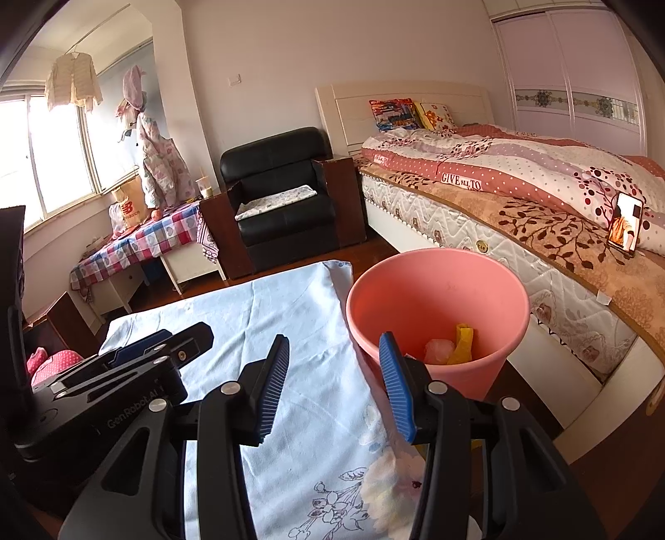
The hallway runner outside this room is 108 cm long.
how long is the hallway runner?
108 cm
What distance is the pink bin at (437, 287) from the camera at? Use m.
0.389 m
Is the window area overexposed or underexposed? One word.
Overexposed
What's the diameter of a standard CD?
A standard CD is 120 mm across.
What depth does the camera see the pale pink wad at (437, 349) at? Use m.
0.408 m
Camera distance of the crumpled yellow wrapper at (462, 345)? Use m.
0.365 m
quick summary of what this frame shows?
A wide-angle view of a bedroom with black gripper jaws in front of a cloth-covered surface and a pink bin, with a bed, a black armchair and a bright window behind.
